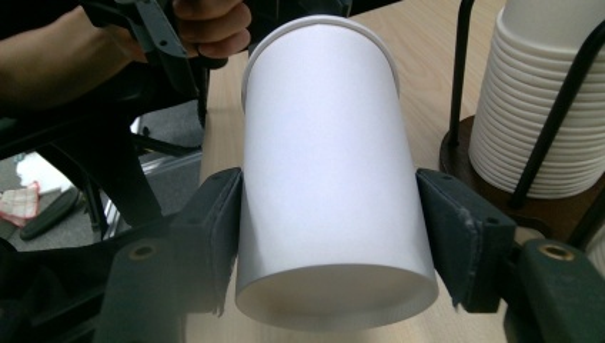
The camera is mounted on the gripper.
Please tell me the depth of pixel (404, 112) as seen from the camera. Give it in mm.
299 millimetres
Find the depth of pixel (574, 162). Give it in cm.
16.7 centimetres
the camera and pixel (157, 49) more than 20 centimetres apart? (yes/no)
no
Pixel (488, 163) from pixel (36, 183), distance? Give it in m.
1.980 metres
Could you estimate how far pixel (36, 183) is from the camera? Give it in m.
1.543 metres
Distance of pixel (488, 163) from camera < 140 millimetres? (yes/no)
no
